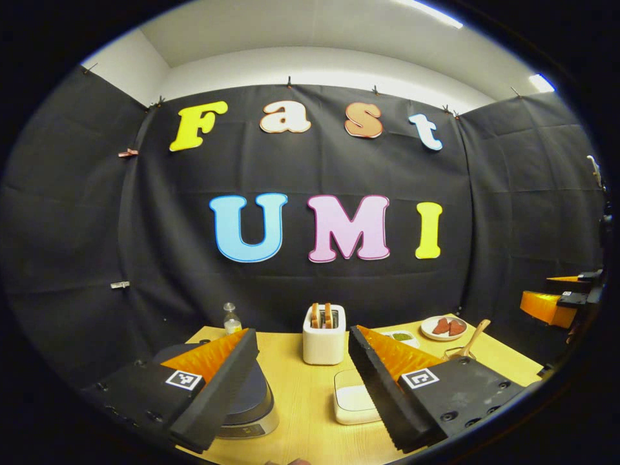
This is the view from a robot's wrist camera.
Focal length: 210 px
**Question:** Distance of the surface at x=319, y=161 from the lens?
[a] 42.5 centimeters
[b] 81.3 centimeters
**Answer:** b

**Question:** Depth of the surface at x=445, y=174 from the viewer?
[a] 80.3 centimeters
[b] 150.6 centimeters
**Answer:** a

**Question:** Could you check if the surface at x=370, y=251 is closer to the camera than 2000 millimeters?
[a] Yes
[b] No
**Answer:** a

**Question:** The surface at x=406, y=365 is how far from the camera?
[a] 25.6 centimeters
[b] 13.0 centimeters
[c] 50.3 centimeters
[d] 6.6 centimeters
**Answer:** d

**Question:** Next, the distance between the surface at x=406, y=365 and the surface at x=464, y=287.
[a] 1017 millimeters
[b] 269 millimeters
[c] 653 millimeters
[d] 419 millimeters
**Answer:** a

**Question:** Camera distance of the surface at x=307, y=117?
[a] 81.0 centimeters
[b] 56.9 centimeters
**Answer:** a

